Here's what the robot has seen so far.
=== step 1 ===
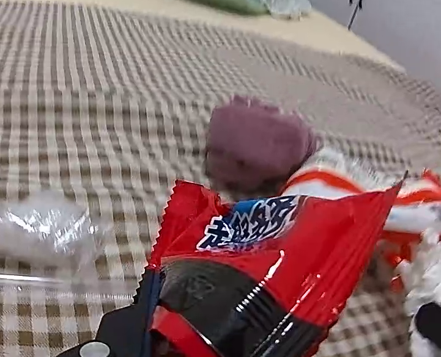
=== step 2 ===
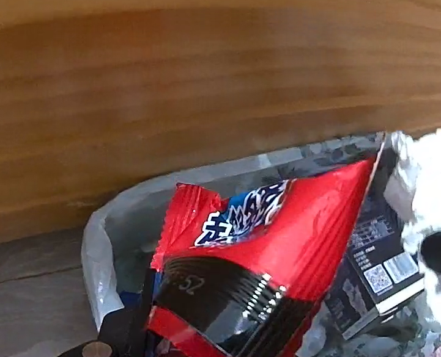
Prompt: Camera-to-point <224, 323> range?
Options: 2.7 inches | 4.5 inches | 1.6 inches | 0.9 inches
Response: 2.7 inches

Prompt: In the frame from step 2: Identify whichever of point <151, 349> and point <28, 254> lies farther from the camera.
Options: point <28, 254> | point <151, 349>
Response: point <28, 254>

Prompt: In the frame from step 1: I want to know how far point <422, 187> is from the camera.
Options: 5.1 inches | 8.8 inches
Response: 8.8 inches

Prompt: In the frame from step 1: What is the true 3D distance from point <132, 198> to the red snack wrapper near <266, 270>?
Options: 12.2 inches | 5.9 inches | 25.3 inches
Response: 5.9 inches

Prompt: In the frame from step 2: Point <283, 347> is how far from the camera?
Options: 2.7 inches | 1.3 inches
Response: 2.7 inches

